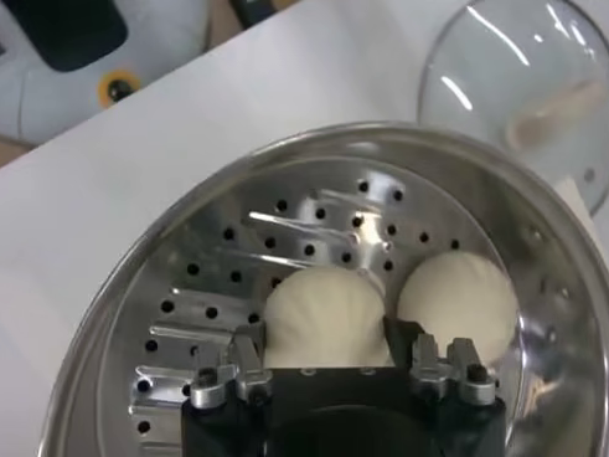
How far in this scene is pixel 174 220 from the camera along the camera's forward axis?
183mm

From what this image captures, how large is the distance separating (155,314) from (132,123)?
8.22 inches

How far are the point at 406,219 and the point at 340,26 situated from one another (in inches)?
9.78

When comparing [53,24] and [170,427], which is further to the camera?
[53,24]

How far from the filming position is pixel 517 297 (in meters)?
0.278

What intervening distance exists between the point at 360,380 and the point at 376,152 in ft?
0.454

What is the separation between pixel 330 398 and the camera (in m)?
0.149

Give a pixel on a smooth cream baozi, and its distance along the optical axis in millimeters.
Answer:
(326, 321), 227 millimeters

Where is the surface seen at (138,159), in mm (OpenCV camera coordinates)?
(-148, -61, 366)

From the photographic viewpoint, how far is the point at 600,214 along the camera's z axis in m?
0.496

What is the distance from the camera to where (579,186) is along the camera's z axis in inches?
19.26

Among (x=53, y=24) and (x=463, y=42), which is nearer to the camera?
(x=463, y=42)

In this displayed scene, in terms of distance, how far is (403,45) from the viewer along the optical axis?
17.02 inches

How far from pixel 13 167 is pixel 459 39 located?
17.91 inches

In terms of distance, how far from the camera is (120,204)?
0.362 m

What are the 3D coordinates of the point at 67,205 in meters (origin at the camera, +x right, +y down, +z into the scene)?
(-0.203, -0.020, 0.351)

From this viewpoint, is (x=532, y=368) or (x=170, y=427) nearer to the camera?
(x=170, y=427)

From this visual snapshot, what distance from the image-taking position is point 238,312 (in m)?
0.241
